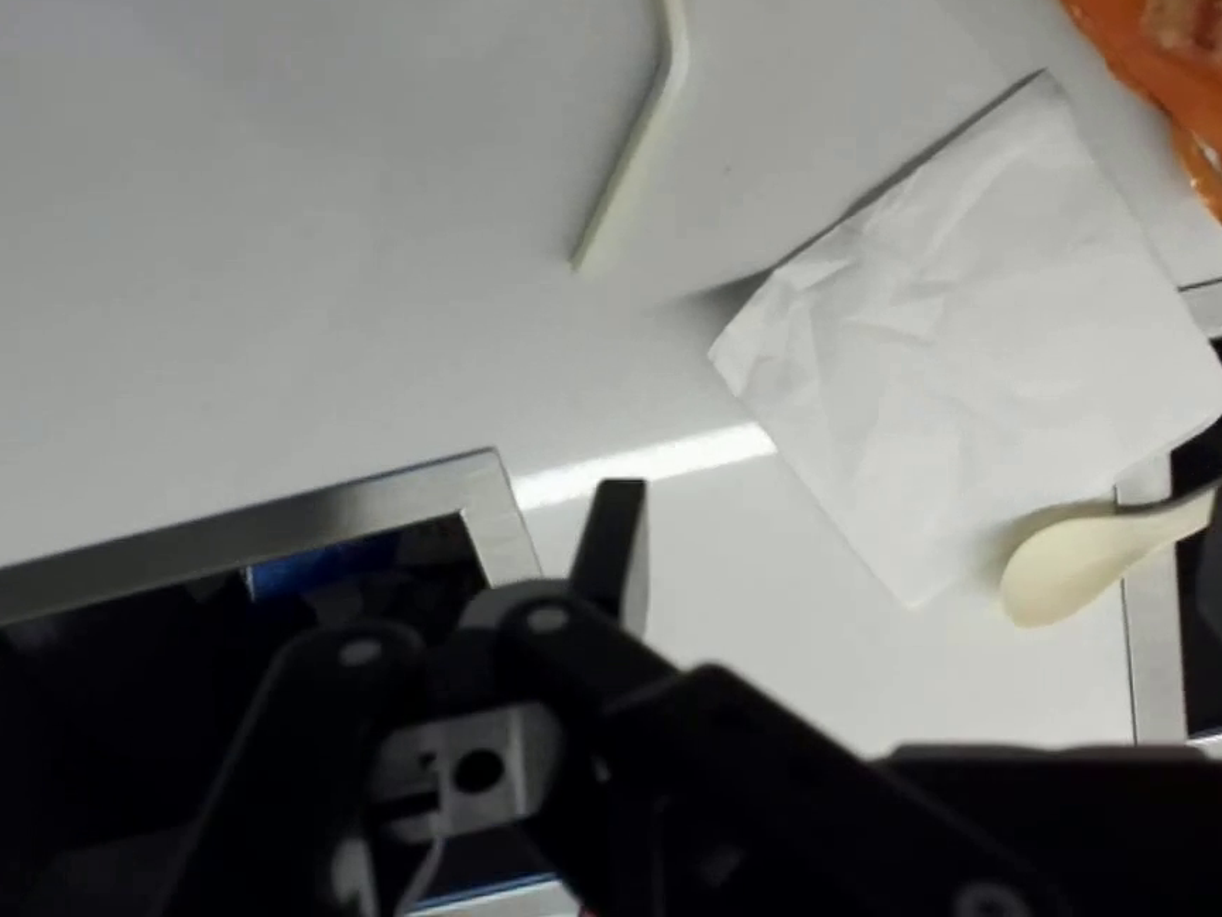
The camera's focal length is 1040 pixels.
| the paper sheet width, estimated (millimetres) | 120 |
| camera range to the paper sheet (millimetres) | 307 |
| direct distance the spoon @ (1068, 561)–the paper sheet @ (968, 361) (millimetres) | 79 |
